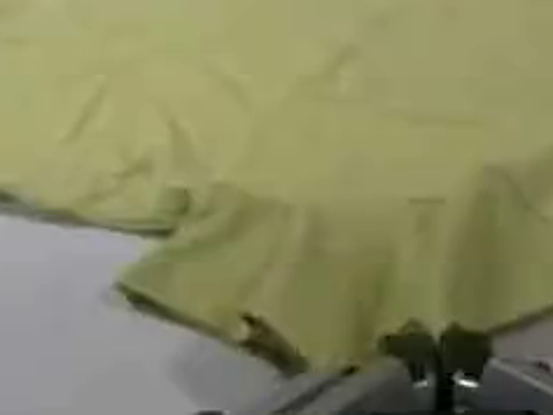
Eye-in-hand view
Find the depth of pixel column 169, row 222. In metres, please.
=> 0.322
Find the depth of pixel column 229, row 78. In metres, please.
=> 0.438
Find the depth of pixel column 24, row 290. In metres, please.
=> 0.295
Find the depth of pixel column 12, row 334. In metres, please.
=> 0.275
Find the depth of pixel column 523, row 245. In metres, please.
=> 0.292
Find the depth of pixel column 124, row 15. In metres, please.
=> 0.525
